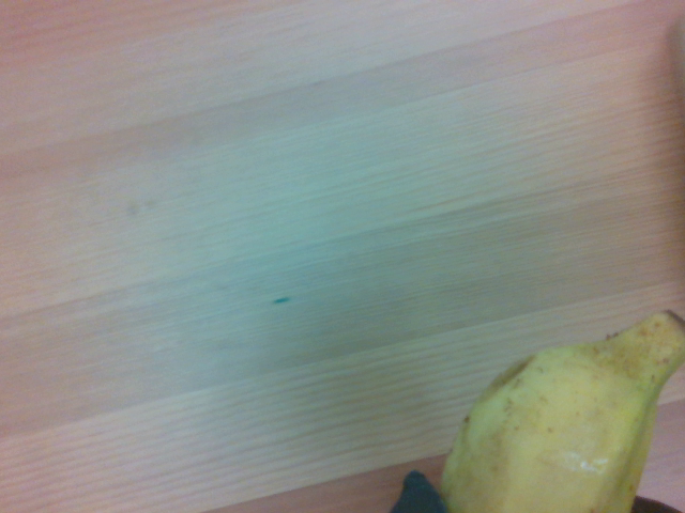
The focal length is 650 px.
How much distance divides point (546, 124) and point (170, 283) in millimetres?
134

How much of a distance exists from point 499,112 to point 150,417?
0.153m

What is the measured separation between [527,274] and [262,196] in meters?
0.090

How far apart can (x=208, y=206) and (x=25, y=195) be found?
60mm

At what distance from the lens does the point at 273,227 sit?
21.4 centimetres

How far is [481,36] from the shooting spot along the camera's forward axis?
220 mm

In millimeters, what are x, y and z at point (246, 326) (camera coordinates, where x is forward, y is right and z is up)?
(215, -32, -25)

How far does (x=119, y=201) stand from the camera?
0.213m

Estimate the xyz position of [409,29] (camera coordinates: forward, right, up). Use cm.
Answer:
(22.0, 2.2, 7.5)

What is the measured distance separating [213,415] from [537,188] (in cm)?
13.0

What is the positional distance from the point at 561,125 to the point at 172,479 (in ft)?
0.566

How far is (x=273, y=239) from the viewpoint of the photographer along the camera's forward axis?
0.214m

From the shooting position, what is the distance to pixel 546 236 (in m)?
0.212

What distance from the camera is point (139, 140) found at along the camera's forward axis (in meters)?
0.215

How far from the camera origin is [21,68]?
219 millimetres

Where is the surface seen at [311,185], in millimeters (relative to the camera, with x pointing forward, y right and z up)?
(215, -11, 22)

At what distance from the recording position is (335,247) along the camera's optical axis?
0.216m

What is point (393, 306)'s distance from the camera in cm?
21.6
